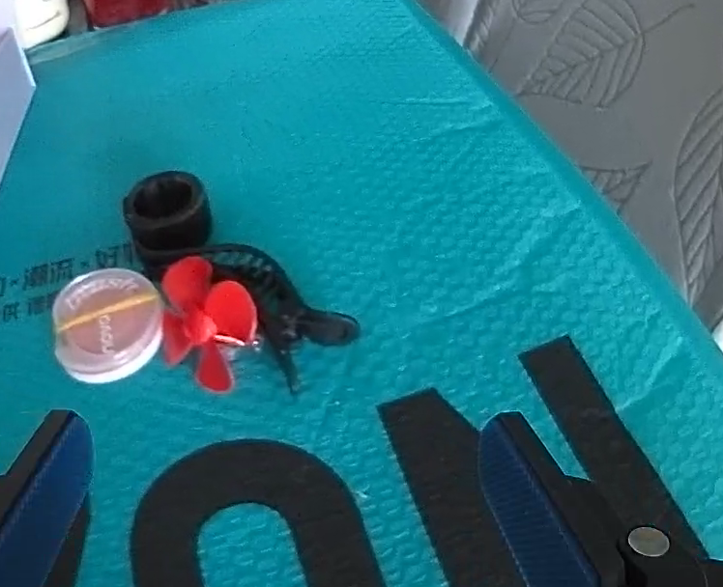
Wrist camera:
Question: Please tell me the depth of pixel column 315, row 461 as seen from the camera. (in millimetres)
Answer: 210

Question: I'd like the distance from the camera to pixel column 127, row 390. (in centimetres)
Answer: 22.7

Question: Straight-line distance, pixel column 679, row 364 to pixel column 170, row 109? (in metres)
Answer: 0.327

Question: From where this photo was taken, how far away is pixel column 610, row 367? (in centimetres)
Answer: 22.5

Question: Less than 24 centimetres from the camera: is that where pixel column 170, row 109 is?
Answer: No.

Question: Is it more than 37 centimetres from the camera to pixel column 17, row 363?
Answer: No.

